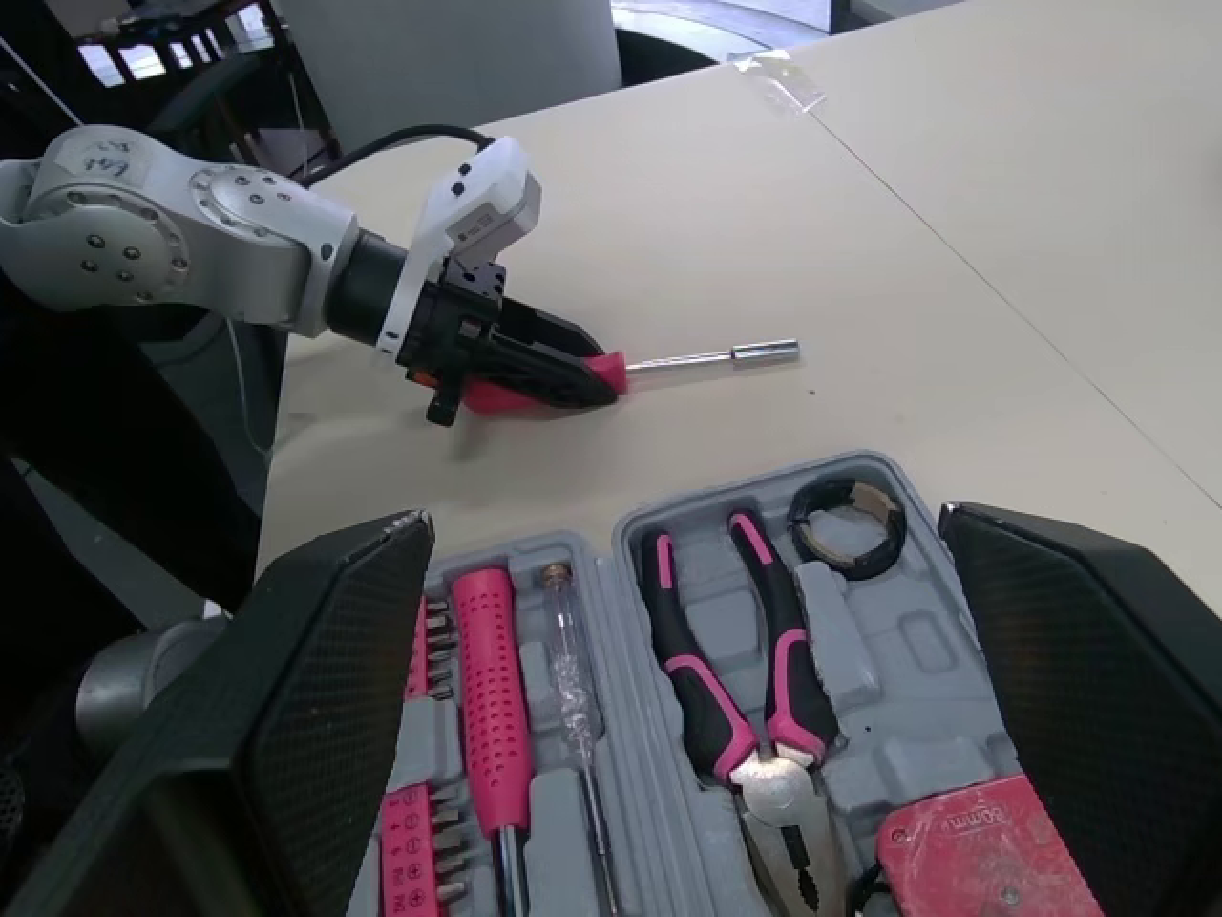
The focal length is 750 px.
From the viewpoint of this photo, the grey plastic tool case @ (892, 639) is 10.4 in away.
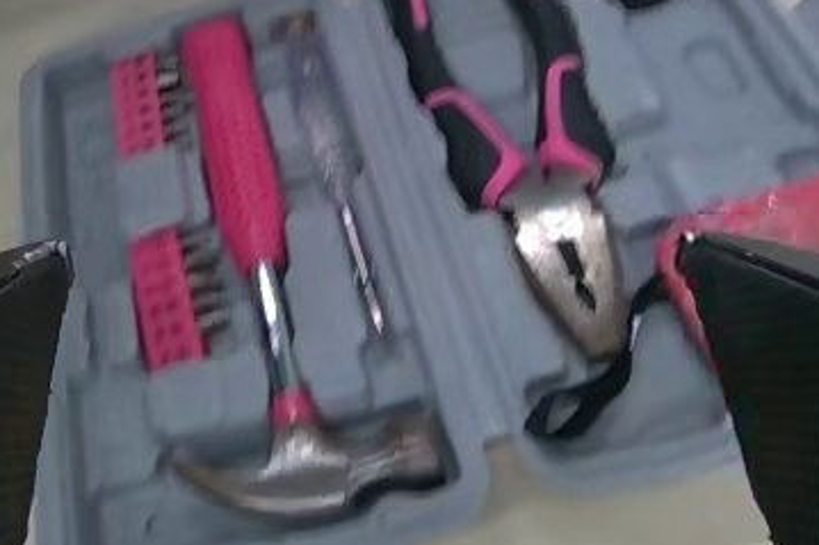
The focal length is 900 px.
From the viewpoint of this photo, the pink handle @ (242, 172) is 11.3 in away.
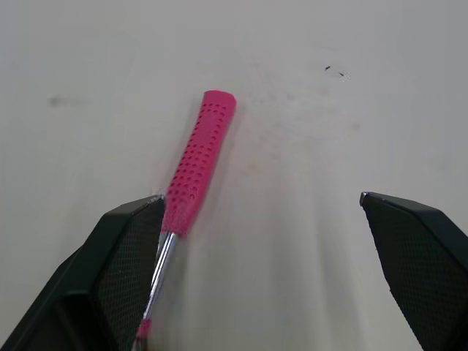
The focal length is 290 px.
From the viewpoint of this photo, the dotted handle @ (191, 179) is 6.5 in away.
